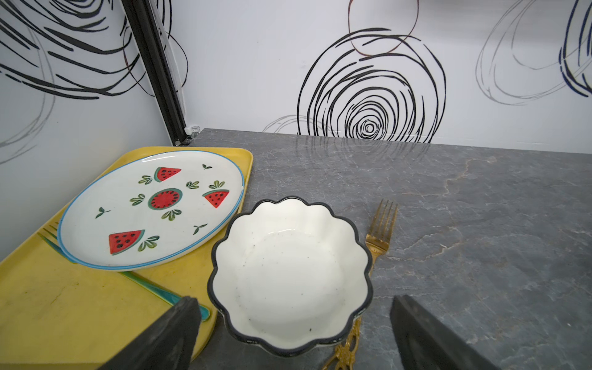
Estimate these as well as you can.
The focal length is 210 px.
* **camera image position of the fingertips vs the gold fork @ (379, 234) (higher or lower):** lower
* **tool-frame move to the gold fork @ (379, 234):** right 0.11 m; down 0.08 m; forward 0.14 m
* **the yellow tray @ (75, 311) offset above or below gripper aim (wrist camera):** down 0.09 m
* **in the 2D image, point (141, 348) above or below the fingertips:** below
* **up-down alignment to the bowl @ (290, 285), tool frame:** down 0.08 m
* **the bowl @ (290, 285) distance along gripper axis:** 0.08 m
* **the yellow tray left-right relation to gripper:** left
